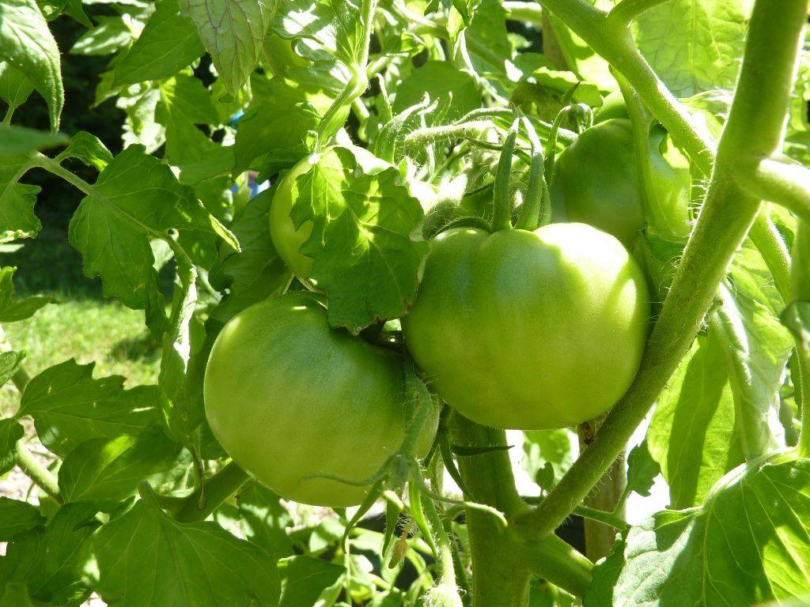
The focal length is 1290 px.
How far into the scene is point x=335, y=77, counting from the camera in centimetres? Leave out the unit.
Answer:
47.3
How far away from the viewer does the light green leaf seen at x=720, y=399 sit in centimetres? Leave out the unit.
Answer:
51.9
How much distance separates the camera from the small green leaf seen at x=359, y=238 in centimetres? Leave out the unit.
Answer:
42.4
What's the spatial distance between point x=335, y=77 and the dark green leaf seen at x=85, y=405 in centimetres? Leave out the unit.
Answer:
19.8
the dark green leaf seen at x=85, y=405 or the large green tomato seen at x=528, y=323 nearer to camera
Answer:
large green tomato
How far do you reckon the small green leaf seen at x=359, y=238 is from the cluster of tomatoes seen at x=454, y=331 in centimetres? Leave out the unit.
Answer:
4.4
